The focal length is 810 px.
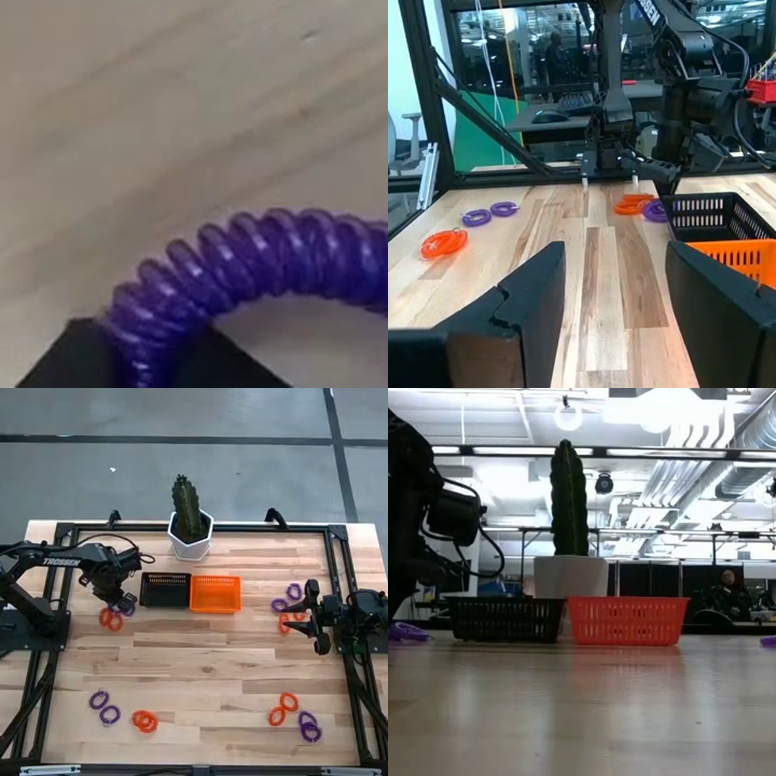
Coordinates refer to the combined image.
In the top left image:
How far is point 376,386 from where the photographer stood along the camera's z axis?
0.107 metres

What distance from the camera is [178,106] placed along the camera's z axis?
0.273 feet

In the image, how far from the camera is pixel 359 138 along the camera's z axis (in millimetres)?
87

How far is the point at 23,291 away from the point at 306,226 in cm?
3.2

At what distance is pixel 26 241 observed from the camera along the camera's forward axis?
89 millimetres

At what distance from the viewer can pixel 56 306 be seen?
0.093m

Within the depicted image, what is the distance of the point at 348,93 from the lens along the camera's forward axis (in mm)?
85

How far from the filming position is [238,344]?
102mm

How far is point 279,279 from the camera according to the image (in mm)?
90

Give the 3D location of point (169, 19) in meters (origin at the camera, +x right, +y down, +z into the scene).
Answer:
(-0.003, -0.017, 0.079)

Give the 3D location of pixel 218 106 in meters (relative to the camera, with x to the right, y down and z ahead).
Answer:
(0.002, -0.009, 0.084)

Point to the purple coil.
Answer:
[144,346]
